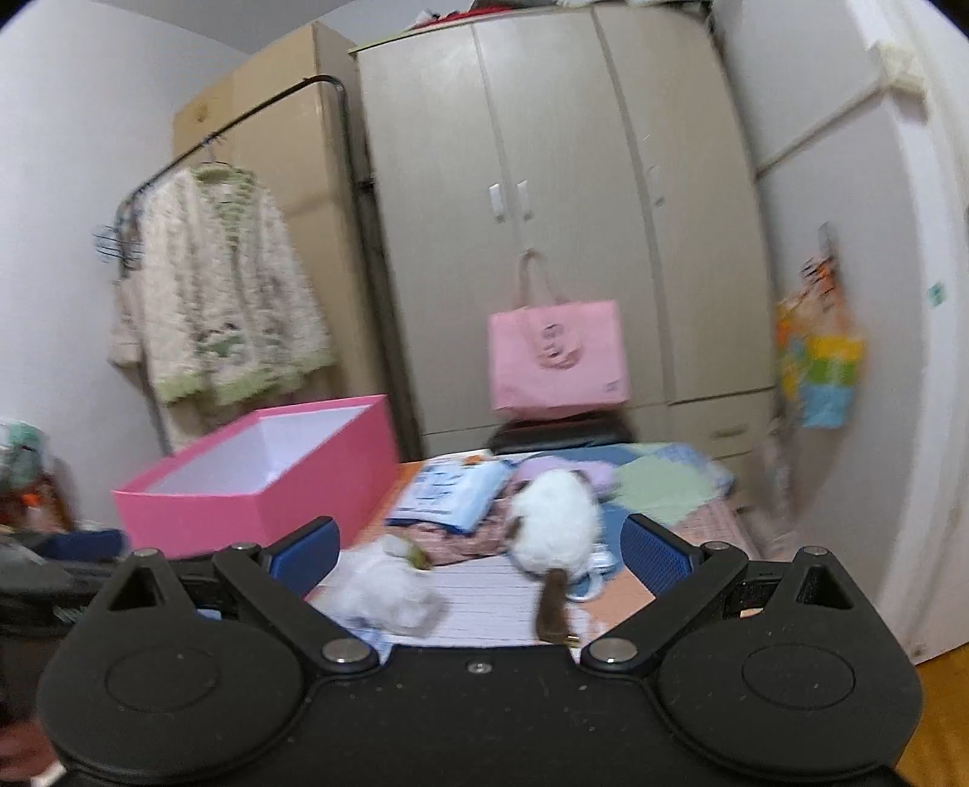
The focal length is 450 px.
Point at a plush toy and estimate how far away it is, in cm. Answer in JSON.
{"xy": [556, 520], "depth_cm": 32.0}
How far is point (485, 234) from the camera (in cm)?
112.2
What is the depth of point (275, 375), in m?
1.135
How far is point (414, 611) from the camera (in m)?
0.285
